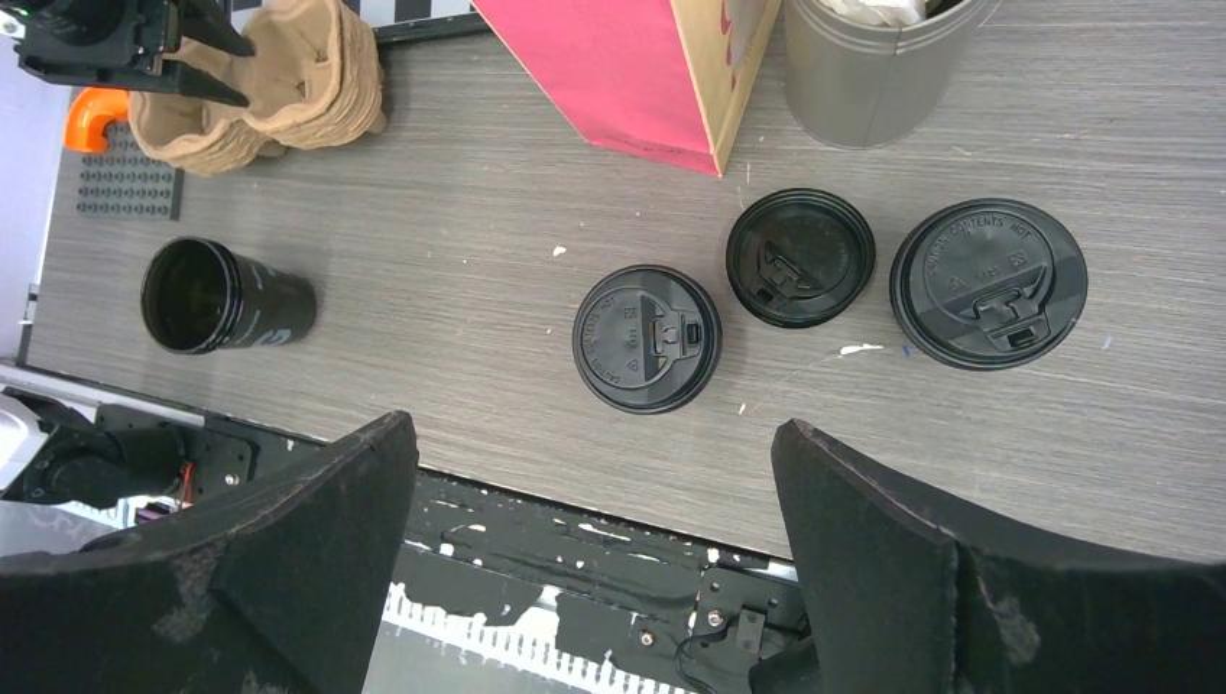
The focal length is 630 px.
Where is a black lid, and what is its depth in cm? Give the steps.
Pixel: (989, 282)
Edge pixels: (988, 200), (988, 369)
Size in the image = 369 − 200 = 169 px
True size ≈ 8.6 cm
Distance = focal length × true size / size in the image = 630 × 8.6 / 169 = 32.1 cm
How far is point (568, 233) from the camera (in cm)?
49.0
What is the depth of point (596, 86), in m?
0.355
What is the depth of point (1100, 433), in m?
0.383
